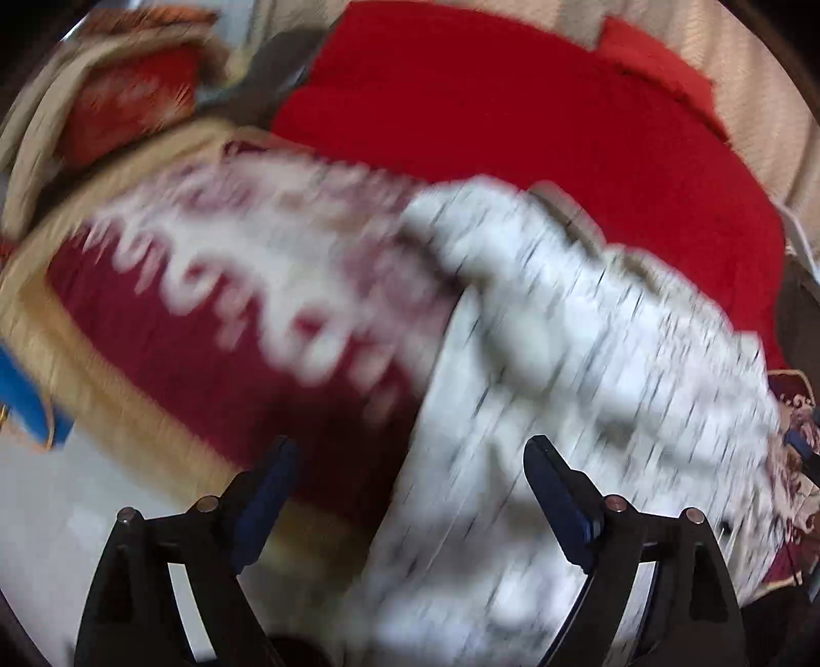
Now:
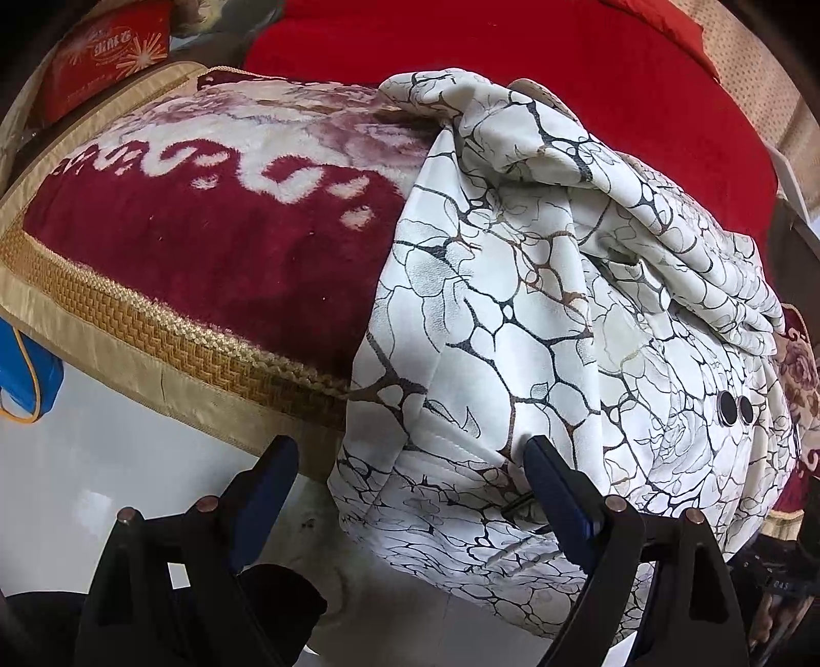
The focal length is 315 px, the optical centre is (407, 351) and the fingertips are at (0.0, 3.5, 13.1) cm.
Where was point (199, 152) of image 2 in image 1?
[223, 279]
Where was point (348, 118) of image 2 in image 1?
[369, 251]
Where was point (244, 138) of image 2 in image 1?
[267, 269]
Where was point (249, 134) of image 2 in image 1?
[272, 263]
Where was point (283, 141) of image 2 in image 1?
[305, 279]
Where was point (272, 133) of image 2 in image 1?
[295, 266]
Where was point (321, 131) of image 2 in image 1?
[342, 273]
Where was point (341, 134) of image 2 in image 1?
[362, 278]
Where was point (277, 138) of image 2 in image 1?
[300, 275]
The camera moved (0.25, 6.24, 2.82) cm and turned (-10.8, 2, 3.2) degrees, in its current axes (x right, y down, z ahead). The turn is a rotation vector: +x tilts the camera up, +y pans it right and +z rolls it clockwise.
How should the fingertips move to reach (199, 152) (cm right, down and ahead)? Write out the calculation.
Same point in image 1: (223, 279)
Lens distortion: too large to triangulate
Depth by eye ≈ 15.6 cm
Right of the camera ≈ -15.2 cm
Down from the camera ≈ -14.5 cm
From the fingertips = (right, down, depth) − fingertips = (-15.2, -14.5, 15.6) − (0.0, 3.5, 13.1) = (-15.2, -18.0, 2.5) cm
If I closed now, would that point be between the fingertips? no
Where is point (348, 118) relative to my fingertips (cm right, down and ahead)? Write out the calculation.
Same point in image 1: (369, 251)
Lens distortion: too large to triangulate
Depth by eye ≈ 22.0 cm
Right of the camera ≈ -5.3 cm
Down from the camera ≈ -20.7 cm
From the fingertips = (right, down, depth) − fingertips = (-5.3, -20.7, 22.0) − (0.0, 3.5, 13.1) = (-5.3, -24.2, 8.9) cm
If I closed now, would that point be between the fingertips? no
